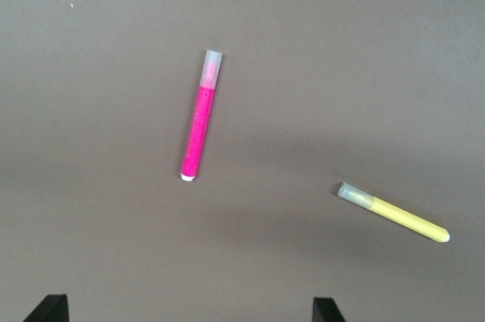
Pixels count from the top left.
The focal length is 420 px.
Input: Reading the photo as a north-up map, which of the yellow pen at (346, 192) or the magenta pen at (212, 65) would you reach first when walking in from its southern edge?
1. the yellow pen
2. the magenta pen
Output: 1.
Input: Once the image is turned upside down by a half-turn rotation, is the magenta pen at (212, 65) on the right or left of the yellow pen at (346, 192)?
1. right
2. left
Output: 1.
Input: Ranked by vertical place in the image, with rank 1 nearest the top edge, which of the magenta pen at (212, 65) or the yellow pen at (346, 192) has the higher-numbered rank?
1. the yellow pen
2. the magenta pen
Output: 1.
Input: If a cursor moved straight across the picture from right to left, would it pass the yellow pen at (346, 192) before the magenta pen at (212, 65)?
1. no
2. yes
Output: 2.
